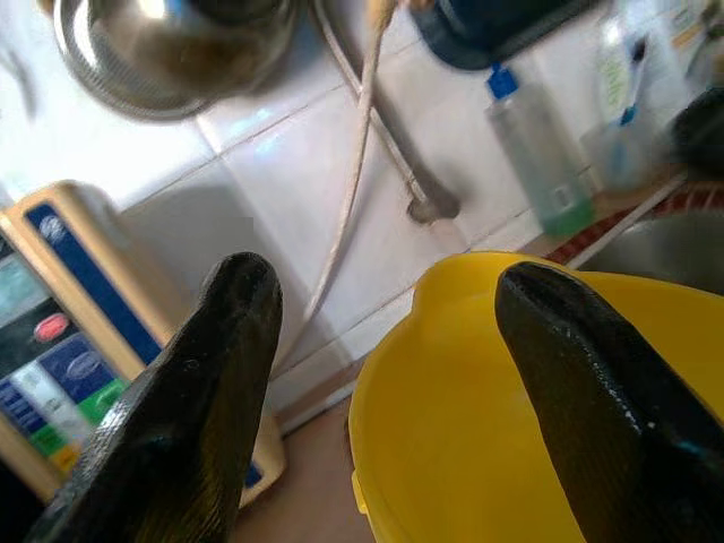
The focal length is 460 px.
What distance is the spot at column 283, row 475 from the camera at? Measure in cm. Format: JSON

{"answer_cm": 40.4}

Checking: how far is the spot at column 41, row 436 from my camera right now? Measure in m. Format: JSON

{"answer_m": 0.309}

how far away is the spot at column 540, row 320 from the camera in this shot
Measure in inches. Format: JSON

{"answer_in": 3.3}

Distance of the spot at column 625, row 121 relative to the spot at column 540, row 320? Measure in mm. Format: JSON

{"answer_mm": 537}

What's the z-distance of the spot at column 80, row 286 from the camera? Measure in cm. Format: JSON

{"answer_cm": 31.2}

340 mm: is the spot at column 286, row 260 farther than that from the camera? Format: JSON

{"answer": true}

